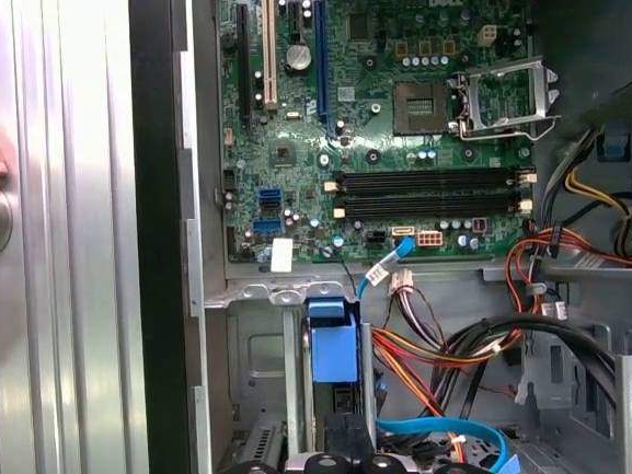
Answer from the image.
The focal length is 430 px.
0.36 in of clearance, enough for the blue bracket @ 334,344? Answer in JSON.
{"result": false}
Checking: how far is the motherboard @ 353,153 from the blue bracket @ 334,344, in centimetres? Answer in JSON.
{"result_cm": 19.0}
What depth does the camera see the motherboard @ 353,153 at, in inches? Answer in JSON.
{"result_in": 13.6}
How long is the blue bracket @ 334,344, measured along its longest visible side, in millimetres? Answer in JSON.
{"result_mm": 40}
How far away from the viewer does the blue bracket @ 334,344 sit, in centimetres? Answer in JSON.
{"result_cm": 20.6}
